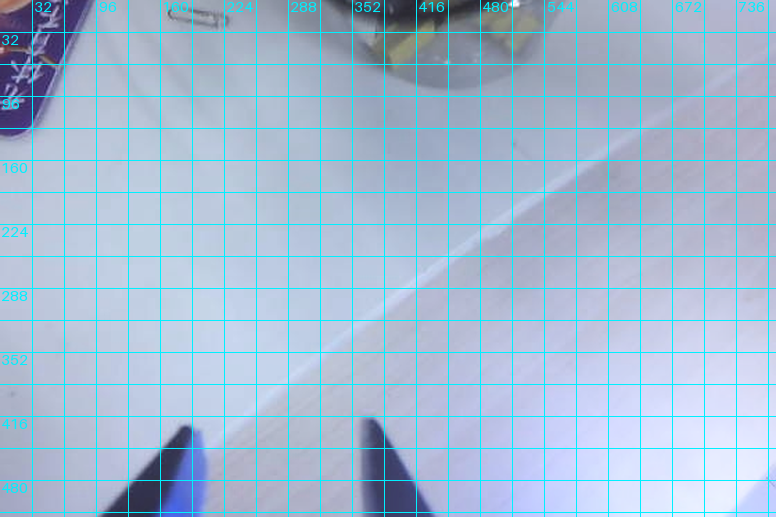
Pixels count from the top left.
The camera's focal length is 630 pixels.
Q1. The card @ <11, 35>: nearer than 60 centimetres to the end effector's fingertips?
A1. yes

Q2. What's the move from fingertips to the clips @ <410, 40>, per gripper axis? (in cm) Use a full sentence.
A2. In the end effector's own frame, reaching the clips @ <410, 40> takes a move of 3.5 centimetres to the right, 0.5 centimetres up and 19.8 centimetres forward.

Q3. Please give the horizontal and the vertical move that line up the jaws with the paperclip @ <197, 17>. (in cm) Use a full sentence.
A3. Aligning the claw with the paperclip @ <197, 17> in the gripper frame takes 6.0 centimetres to the left and 0.9 centimetres up.

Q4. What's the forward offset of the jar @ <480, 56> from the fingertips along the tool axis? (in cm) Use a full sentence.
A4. The forward distance from the fingertips along the tool axis to the jar @ <480, 56> is 21.7 centimetres.

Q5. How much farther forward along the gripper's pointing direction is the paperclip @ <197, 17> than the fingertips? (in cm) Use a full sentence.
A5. To be level with the paperclip @ <197, 17>, the gripper must still advance 22.3 centimetres.

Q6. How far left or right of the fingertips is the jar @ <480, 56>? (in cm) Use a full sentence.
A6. The lateral shift required before the jaws line up with the jar @ <480, 56> is 6.9 centimetres to the right.

